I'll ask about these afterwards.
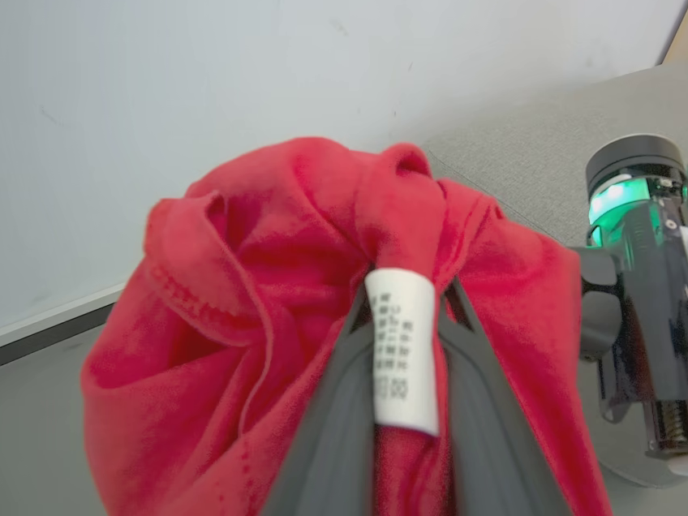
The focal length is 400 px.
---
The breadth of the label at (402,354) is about 0.5 inches.
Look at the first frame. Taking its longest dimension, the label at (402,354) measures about 1.2 inches.
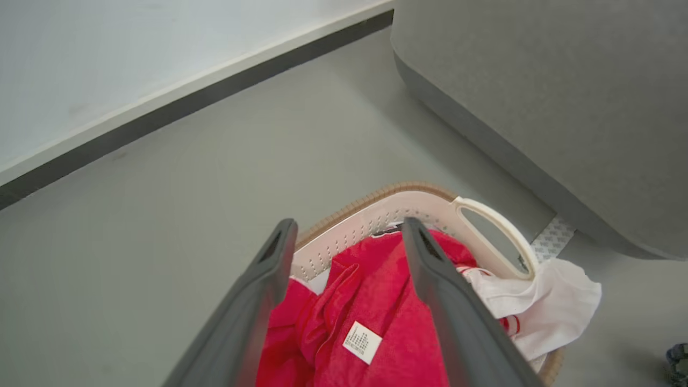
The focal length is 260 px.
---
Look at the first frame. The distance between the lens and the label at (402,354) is 2.9 inches.
